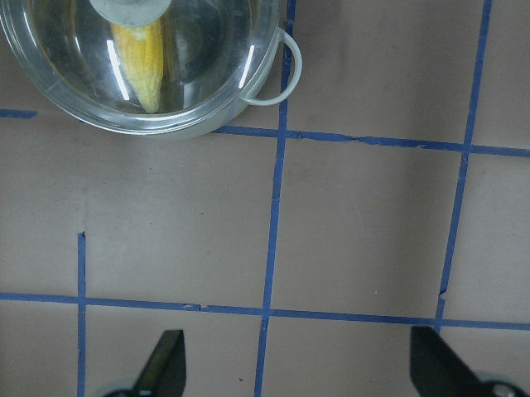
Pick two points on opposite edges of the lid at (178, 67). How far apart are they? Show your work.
Real size ≈ 21.2 cm
Edges: (24, 67), (264, 67)
Apparent size = 264 - 24 = 240 px
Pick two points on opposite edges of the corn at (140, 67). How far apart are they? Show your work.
Real size ≈ 3.8 cm
Edges: (123, 69), (162, 65)
Apparent size = √((162 - 123)² + (69 - 65)²) = 39 px
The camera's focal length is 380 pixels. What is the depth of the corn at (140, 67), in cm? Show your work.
Distance = focal length · real size / apparent size = 380 · 3.8 / 39 = 37.0 cm
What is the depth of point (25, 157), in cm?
47.3
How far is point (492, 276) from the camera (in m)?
0.517
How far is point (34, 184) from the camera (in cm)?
47.9
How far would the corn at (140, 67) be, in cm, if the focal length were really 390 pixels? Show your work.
Distance = focal length · real size / apparent size = 390 · 3.8 / 39 = 38.0 cm
